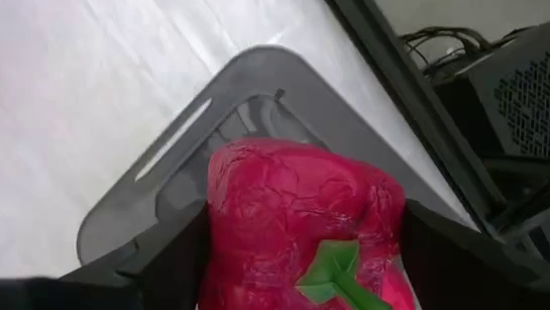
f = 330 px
Q: Ranking the point at (81,68) and the point at (447,11) by distance from the camera, which comes out farther?
A: the point at (447,11)
Q: What's the range from the camera to the point at (124,86)?
A: approx. 0.224 metres
Q: From the point at (124,86), how far is the point at (333,292)?
A: approx. 0.201 metres
Q: What's the depth of the point at (548,238) in this frame?
A: approx. 0.511 metres
Q: How far does the point at (83,240) lie from the point of view of this shot?
A: approx. 0.228 metres
Q: Tell me the distance from the viewpoint to the point at (269,110).
A: approx. 0.235 metres
